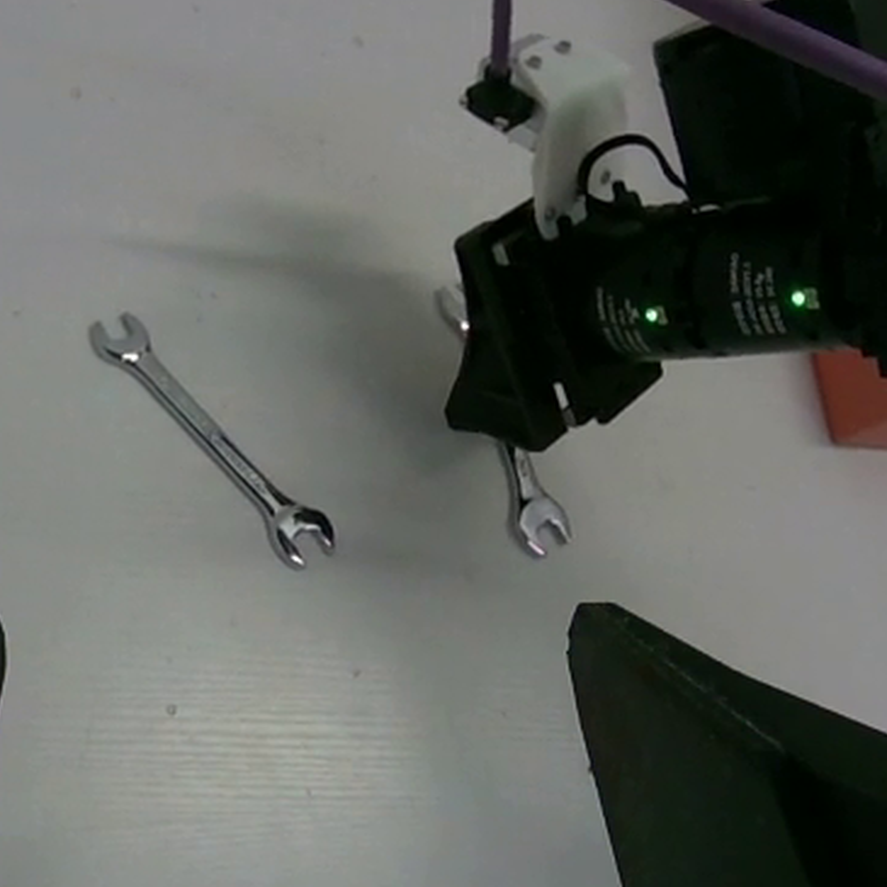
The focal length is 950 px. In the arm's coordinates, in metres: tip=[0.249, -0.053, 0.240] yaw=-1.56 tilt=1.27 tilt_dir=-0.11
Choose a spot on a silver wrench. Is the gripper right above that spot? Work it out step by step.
Silver wrench: pixel (290, 518)
Going straight down, the gripper lands at: (88, 771)
Offset right in the image ≈ 0.075 m
Offset up in the image ≈ 0.107 m
Image right, in the arm's axes = (cos(yaw), sin(yaw)) = (cos(-1.56), sin(-1.56)) = (0.011, -1.000)
Image up, in the arm's axes = (-sin(yaw), cos(yaw)) = (1.000, 0.011)
Move = offset right × image right + offset up × image up = 0.075 × (0.011, -1.000) + 0.107 × (1.000, 0.011) = (0.108, -0.074) m
Goal = tip + move = (0.249, -0.053) + (0.108, -0.074) = (0.357, -0.127) m
Length of the move = √(0.108² + (-0.074)²) = 0.131 m
Lined up (within 0.02 m)? 0.131 ≥ 0.02, so no
